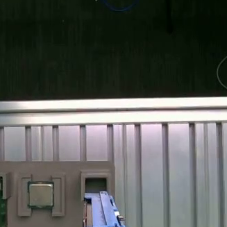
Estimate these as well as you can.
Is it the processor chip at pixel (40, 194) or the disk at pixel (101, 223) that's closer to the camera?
The disk
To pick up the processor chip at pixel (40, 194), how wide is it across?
About 3.6 centimeters
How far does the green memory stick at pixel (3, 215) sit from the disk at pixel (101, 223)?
About 24.2 centimeters
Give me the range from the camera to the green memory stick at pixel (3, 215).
About 37.7 centimeters
